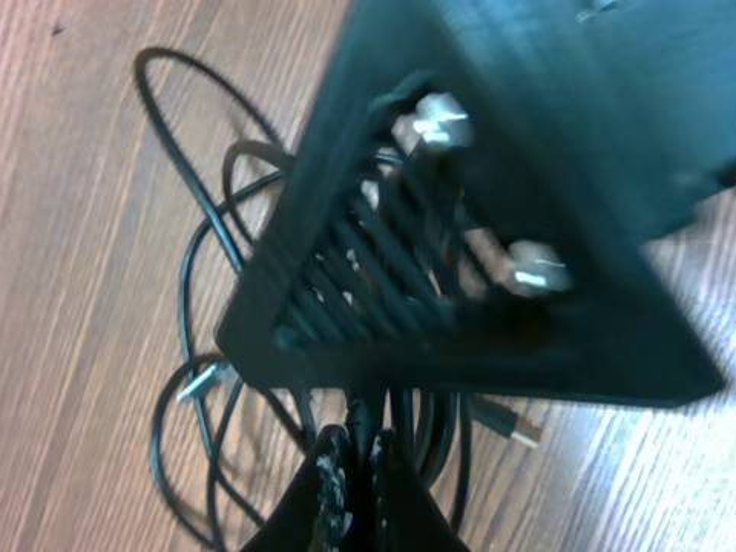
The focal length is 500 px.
**Between the point at (473, 276) and the point at (206, 445), which is further from where the shot was taken?
(a) the point at (473, 276)
(b) the point at (206, 445)**
b

**Can you tell me whether the point at (445, 120) or the point at (184, 180) is closer to the camera?
(a) the point at (445, 120)
(b) the point at (184, 180)**
a

**Depth estimate for the point at (60, 203), please.
(a) 19.9 cm
(b) 30.5 cm
(c) 12.9 cm
(d) 46.9 cm**
b

**If I'm looking through this camera, how far away is the point at (264, 105)?
(a) 85.9 cm
(b) 28.3 cm
(c) 59.3 cm
(d) 41.0 cm**
b

**Can you tell how far the point at (149, 446) is from the camera?
(a) 95.2 cm
(b) 15.7 cm
(c) 52.2 cm
(d) 28.6 cm**
d

**Distance of the point at (473, 276) relative to the point at (184, 180)?
(a) 13.7 cm
(b) 25.6 cm**
b

**Straight-line distance, the point at (206, 445) to the point at (60, 203)?
(a) 17.3 cm
(b) 10.0 cm**
a

